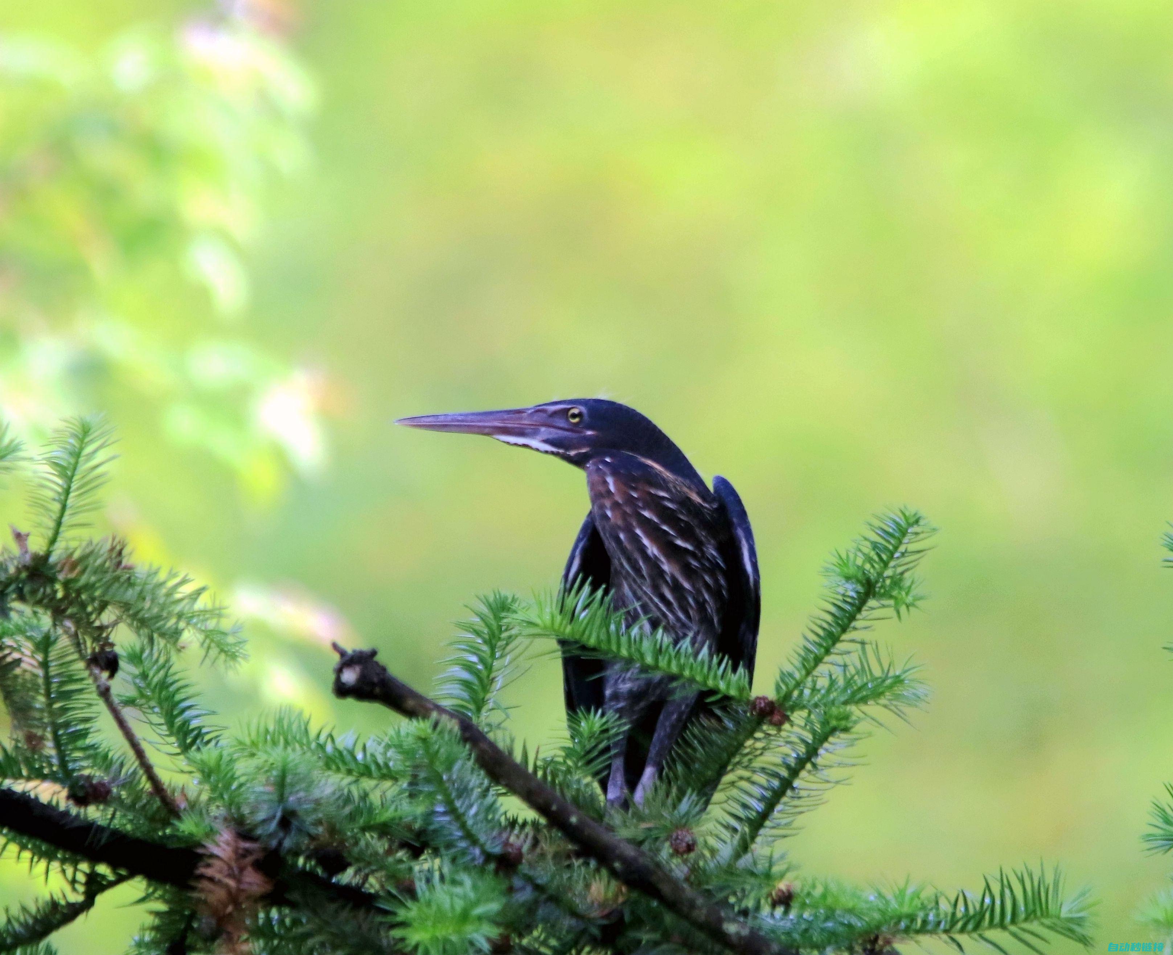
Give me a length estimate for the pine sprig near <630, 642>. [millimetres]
112mm

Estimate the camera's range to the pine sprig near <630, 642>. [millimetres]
881mm

